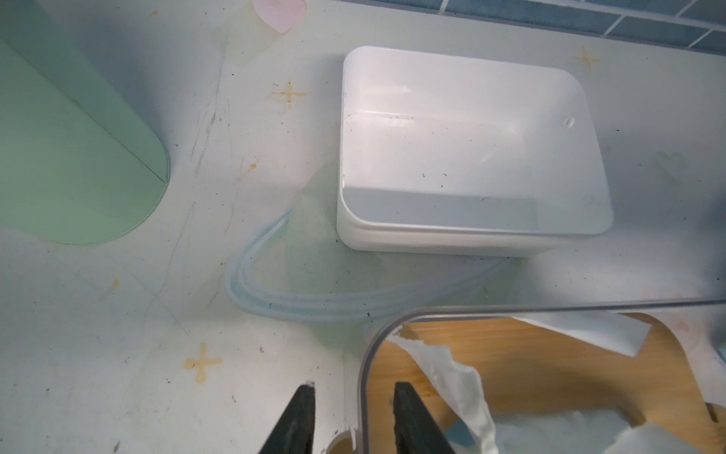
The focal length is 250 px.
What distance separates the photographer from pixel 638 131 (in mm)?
272

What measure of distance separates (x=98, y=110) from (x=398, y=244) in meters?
0.192

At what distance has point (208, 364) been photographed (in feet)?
0.576

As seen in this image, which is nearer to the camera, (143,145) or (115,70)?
(143,145)

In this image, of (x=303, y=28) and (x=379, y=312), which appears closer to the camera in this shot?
(x=379, y=312)

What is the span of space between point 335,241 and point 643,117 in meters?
0.363

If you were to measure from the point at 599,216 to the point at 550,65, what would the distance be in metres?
0.206

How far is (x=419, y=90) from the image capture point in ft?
0.742

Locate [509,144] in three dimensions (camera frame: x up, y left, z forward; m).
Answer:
(0.089, -0.149, 0.245)

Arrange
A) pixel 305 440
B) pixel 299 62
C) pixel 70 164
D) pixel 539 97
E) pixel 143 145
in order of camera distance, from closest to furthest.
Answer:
pixel 305 440 → pixel 70 164 → pixel 143 145 → pixel 539 97 → pixel 299 62

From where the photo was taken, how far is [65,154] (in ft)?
0.424

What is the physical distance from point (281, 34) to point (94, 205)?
215 mm

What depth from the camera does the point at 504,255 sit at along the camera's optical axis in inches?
8.33

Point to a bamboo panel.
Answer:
(551, 362)

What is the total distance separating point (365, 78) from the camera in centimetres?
22.2

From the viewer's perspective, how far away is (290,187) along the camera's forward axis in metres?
0.213

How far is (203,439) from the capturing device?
6.49 inches

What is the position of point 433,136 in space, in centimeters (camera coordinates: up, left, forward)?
(9.2, -7.3, 23.7)
